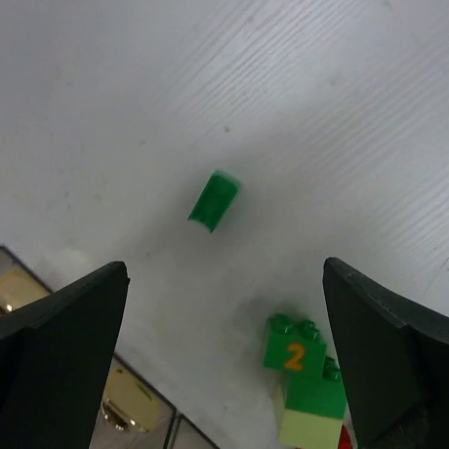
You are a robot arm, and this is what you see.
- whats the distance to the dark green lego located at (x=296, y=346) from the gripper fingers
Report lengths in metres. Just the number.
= 0.085
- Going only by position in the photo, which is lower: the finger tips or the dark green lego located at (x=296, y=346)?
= the dark green lego located at (x=296, y=346)
